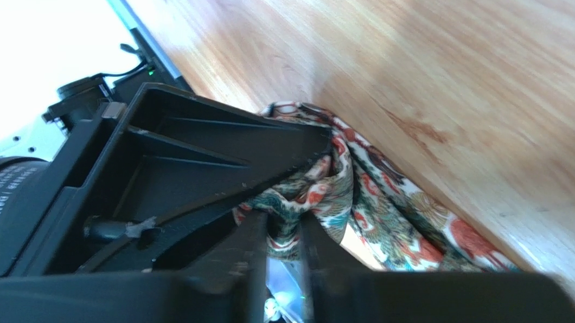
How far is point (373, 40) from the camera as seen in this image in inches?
4.02

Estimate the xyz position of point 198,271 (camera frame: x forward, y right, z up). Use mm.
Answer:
(77, -20, -25)

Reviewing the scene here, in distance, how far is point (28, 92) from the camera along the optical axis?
0.69 m

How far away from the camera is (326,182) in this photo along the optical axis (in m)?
0.13

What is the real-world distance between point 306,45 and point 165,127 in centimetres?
6.8

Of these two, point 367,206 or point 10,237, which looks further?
point 367,206

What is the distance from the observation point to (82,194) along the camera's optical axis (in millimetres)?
116

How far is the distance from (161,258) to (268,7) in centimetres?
12.1

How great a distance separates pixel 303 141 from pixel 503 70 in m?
0.08

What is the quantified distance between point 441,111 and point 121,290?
87mm

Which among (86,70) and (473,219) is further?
(86,70)

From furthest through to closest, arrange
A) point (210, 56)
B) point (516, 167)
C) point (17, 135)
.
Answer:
1. point (17, 135)
2. point (210, 56)
3. point (516, 167)

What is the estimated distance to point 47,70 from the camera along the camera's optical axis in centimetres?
68.8

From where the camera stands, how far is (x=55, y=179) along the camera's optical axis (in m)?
0.12

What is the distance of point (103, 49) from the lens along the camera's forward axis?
2.356 ft

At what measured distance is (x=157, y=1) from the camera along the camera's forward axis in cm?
31.9

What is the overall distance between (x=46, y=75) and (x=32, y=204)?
71.6 centimetres

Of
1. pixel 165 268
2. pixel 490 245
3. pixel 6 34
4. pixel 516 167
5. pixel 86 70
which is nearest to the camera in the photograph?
pixel 516 167

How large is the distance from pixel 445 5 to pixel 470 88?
0.064 ft

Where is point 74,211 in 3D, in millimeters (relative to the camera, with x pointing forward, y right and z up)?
(112, -69, -16)

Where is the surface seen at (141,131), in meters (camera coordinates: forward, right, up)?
(0.134, -0.056, 0.011)

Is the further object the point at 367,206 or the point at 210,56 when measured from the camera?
the point at 210,56

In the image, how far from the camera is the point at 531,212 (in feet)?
0.28
